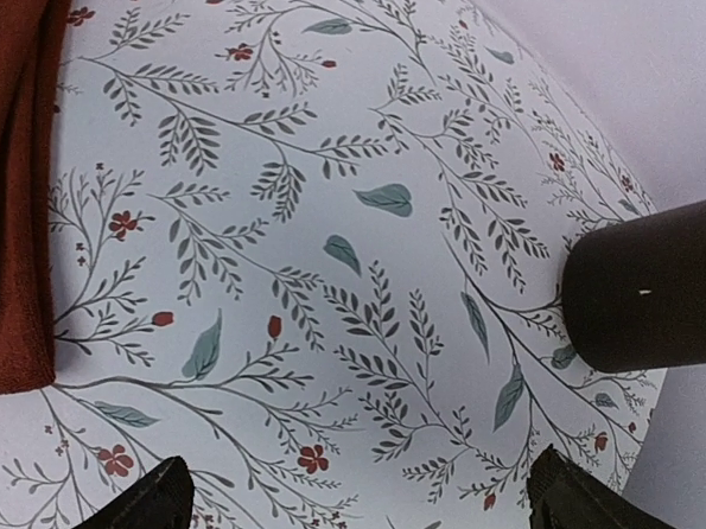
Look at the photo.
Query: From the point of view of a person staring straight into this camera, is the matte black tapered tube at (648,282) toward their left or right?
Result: Left.
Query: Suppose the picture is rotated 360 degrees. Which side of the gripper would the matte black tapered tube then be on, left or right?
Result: Right.
